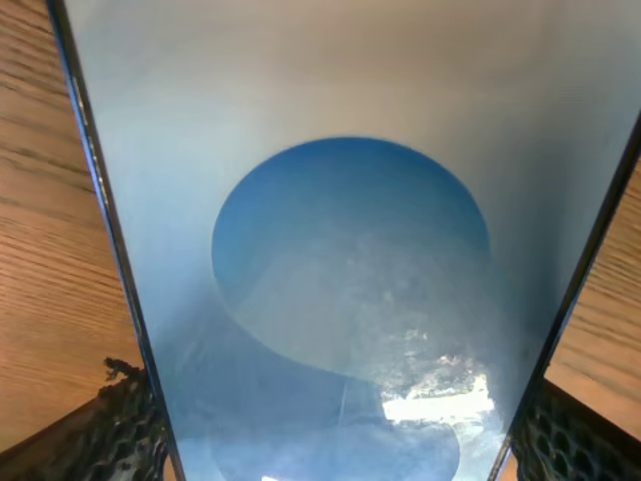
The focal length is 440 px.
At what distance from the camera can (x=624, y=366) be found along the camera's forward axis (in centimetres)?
14.2

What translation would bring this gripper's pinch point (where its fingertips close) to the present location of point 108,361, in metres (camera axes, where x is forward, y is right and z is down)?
(0.040, -0.069, 0.003)

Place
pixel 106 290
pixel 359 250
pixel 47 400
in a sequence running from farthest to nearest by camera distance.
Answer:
pixel 47 400 > pixel 106 290 > pixel 359 250

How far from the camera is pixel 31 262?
0.365 ft

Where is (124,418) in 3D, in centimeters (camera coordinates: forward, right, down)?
(8.7, -3.8, 3.5)

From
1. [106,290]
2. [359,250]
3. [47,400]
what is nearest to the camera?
[359,250]

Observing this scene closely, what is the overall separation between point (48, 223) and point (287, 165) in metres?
0.067

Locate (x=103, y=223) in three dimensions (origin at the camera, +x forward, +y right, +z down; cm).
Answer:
(10.4, -5.0, -0.4)

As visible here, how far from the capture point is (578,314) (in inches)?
4.94

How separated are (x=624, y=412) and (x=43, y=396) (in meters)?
0.210

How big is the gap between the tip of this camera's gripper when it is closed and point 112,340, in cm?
7.4

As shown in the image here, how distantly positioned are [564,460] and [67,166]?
11.5 centimetres

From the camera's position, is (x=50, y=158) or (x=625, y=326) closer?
(x=50, y=158)

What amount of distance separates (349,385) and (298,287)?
0.076ft

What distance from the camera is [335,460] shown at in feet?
0.303

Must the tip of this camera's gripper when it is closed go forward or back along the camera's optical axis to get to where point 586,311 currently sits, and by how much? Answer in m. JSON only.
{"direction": "forward", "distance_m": 0.030}

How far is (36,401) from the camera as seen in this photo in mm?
147

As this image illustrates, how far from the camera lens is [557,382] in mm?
147

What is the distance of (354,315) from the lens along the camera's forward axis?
8.0cm

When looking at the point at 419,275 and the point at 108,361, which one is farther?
the point at 108,361

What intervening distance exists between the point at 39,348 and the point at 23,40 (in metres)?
0.089

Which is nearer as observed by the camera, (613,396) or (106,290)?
(106,290)

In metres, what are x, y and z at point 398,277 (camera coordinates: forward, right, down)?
(0.077, 0.014, 0.007)

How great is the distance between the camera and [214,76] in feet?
0.222

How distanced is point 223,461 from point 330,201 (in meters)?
0.061

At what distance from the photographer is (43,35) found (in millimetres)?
79

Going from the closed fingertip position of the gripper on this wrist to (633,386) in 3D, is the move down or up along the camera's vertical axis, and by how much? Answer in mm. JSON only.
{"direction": "down", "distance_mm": 20}
